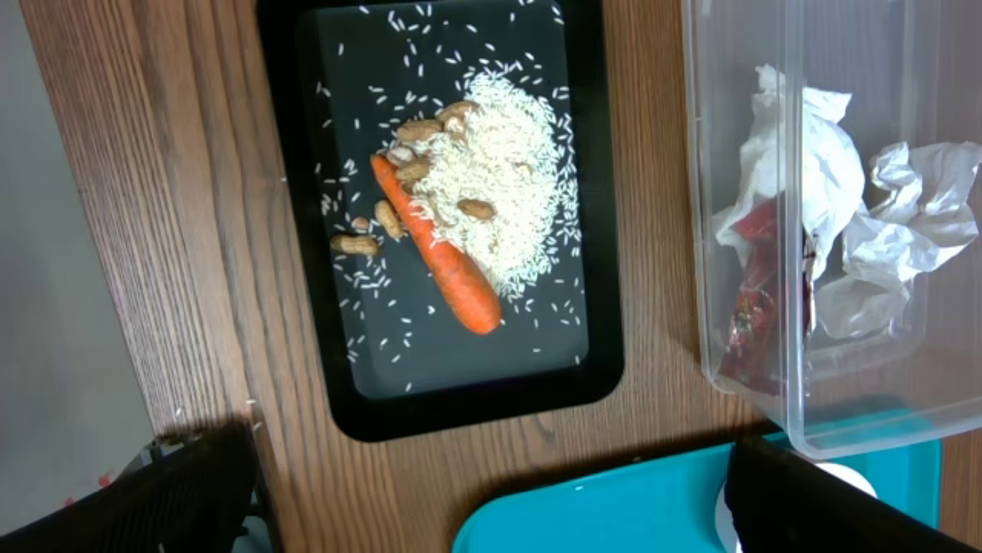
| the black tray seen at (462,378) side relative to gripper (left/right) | Left |
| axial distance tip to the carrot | 20.5 centimeters |
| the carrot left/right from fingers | Left: 1.5 centimeters |
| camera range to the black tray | 34.6 centimeters |
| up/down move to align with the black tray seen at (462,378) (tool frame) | Down: 14.3 centimeters |
